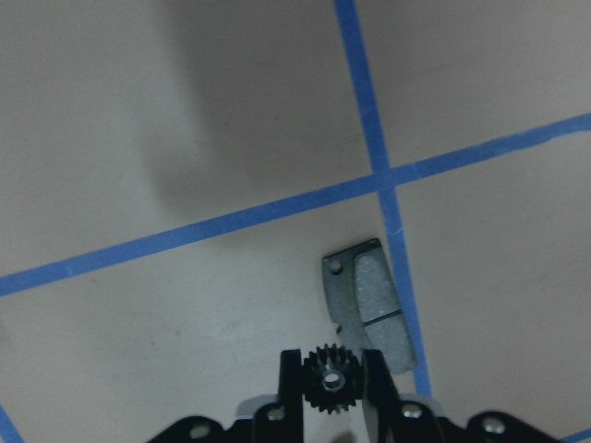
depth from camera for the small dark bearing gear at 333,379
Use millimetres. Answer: 139 millimetres
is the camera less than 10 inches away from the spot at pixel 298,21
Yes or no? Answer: yes
